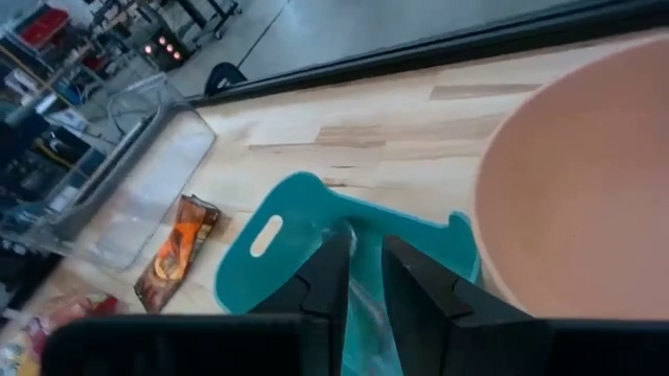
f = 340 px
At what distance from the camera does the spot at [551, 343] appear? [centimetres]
3.5
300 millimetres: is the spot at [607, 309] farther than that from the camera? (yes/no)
No.
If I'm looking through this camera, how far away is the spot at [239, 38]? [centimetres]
400.9
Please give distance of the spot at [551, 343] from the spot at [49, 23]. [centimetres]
600.0
